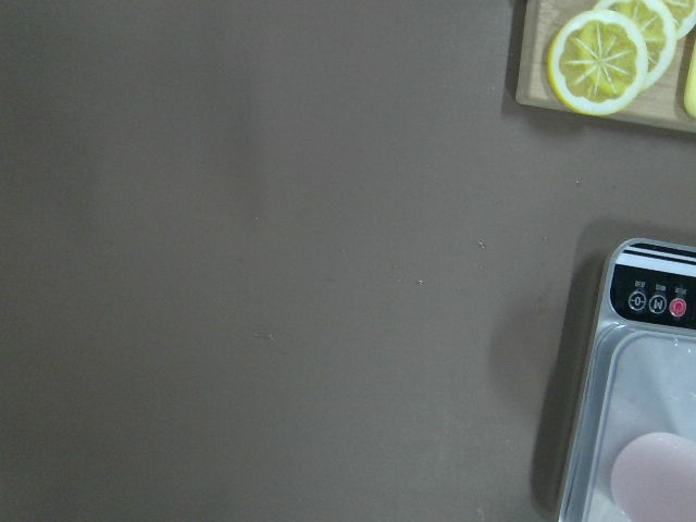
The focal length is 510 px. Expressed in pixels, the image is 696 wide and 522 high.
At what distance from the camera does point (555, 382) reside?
333 mm

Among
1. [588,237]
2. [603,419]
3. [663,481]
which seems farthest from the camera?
[588,237]

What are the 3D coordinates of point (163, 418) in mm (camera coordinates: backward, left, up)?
(-298, 109, -91)

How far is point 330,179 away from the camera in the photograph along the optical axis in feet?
0.979

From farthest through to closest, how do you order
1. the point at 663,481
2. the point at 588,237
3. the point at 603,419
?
the point at 588,237, the point at 603,419, the point at 663,481

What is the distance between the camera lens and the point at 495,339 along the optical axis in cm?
32.4

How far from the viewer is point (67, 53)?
0.270 meters

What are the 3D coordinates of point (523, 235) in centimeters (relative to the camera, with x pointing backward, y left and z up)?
(-31.9, -11.0, 1.8)

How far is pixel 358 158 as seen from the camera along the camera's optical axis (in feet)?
0.982

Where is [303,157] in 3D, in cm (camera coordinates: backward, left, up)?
(-29.5, 2.6, 6.2)

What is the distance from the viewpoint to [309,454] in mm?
314

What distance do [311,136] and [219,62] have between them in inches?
2.55

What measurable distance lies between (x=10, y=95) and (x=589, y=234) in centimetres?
34.8

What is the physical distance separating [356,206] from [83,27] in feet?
0.578

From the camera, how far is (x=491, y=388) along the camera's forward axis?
0.327 m

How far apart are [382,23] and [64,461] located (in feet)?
1.030

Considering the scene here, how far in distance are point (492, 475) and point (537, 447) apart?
0.118ft

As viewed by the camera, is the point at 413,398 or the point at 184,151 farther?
the point at 413,398

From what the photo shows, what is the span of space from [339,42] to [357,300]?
0.151 metres

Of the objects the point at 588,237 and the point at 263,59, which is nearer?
the point at 263,59

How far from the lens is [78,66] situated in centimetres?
27.2

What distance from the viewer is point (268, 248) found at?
0.297 m

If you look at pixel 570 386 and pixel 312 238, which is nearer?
pixel 312 238
